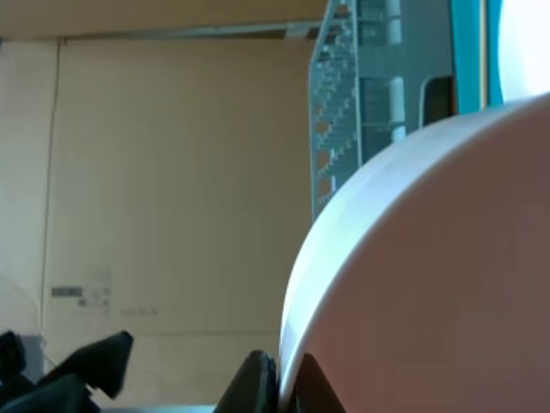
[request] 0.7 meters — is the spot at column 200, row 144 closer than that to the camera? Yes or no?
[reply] no
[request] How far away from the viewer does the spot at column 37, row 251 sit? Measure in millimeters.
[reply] roughly 1086 millimeters
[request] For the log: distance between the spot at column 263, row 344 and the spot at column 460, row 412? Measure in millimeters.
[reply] roughly 995 millimeters
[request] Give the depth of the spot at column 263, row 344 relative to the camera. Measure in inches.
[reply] roughly 43.0 inches
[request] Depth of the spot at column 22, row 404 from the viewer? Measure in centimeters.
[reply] roughly 42.8 centimeters
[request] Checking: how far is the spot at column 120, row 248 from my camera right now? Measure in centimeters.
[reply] roughly 109.4 centimeters
